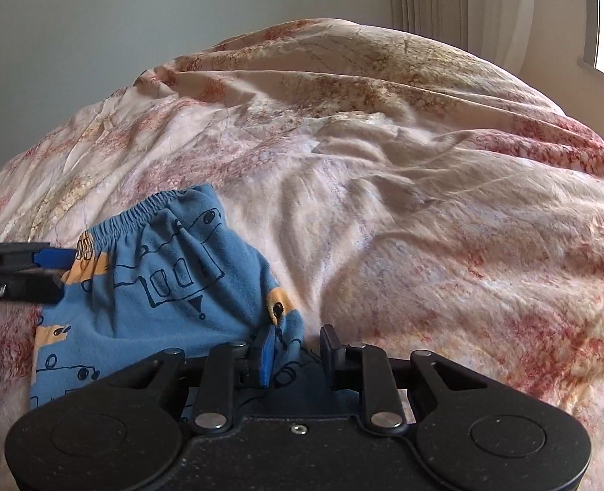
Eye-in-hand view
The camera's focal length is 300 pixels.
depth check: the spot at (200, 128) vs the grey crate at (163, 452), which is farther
Not in frame
Does this frame include the pink floral bedspread? Write 1 for yes and 0 for no.
1
